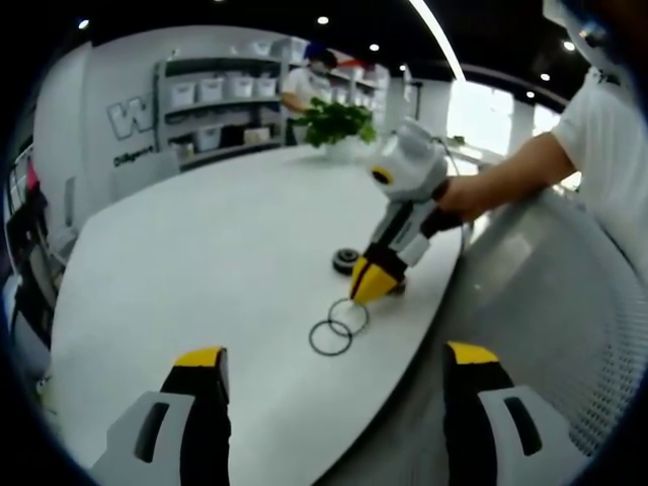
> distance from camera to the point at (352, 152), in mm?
The camera is 900 mm from the point at (352, 152).
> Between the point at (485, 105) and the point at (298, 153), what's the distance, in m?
It's about 4.668 m.
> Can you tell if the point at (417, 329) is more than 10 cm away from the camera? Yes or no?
Yes
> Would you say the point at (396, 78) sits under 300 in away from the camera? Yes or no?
Yes
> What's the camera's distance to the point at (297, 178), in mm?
It's roughly 681 mm from the lens.
